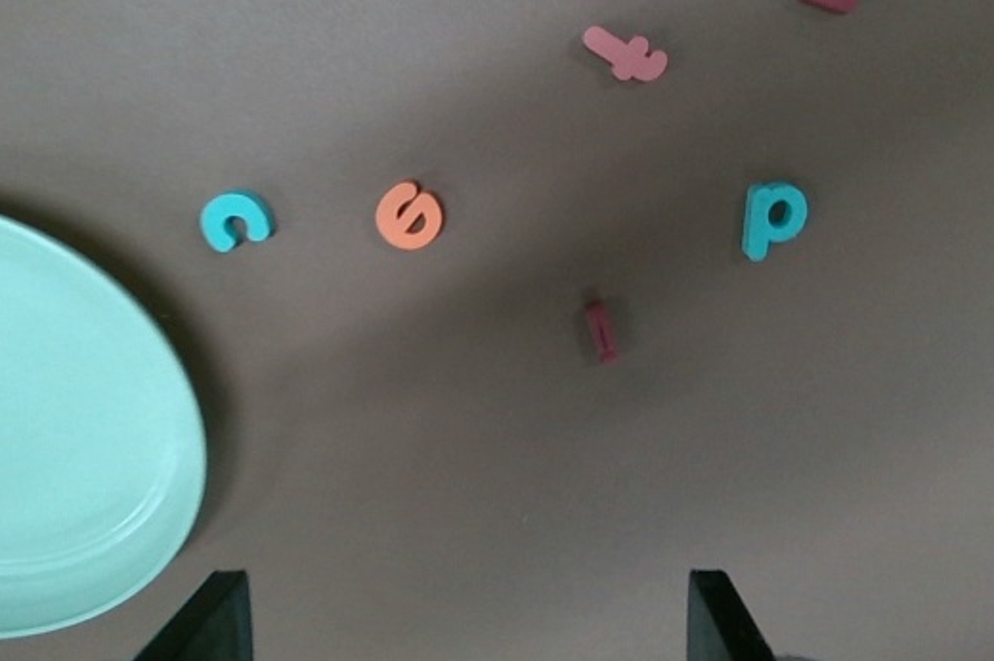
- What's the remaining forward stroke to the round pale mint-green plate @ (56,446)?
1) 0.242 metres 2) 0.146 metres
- 2
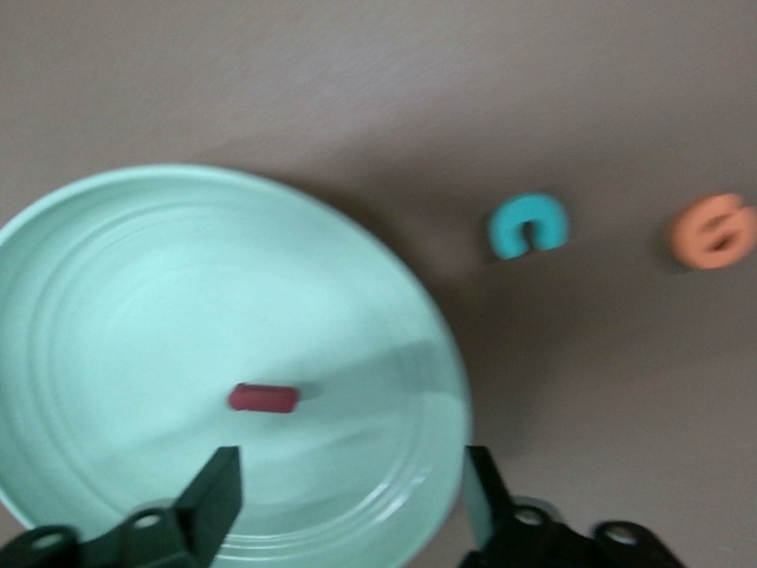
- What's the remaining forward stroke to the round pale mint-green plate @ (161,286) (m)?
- 0.022 metres
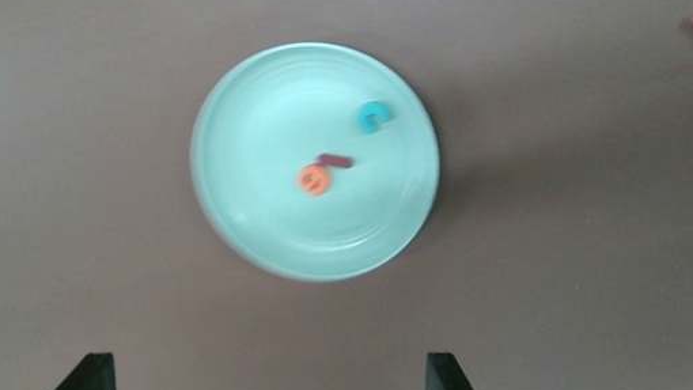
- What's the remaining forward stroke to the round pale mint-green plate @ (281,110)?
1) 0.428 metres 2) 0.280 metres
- 2
